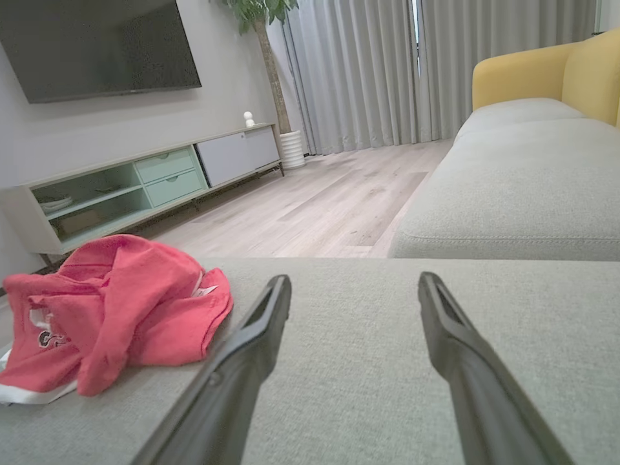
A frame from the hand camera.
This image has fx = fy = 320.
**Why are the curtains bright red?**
The curtains aren't red; they are grey.

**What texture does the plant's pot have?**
The white pot has horizontal ridges around it.

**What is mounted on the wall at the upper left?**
It's a flat-screen TV.

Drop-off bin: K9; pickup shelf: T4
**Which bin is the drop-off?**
The drop-off bin is K9.

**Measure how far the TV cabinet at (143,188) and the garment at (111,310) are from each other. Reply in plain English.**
The distance is about 1.99 m.

